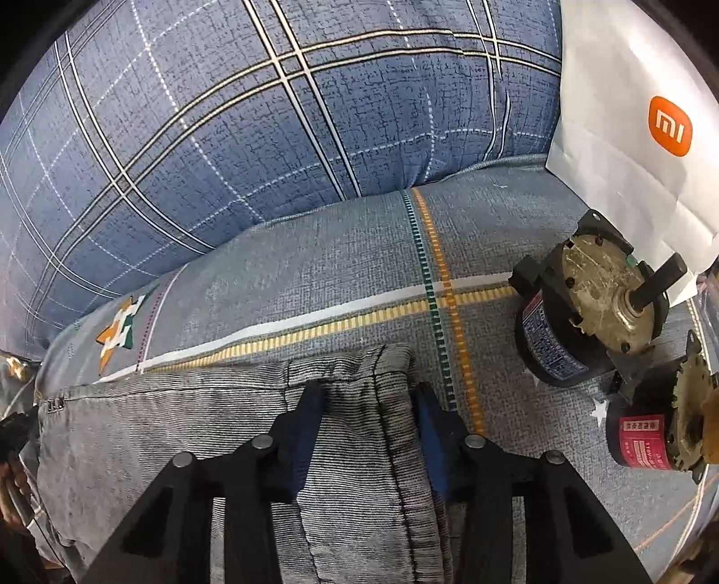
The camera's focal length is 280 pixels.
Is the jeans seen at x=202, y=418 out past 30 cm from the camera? No.
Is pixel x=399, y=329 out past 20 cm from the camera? No.
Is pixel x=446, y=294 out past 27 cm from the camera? No.
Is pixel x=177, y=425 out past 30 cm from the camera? No.
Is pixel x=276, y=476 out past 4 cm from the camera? Yes.
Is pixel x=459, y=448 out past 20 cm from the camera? No.
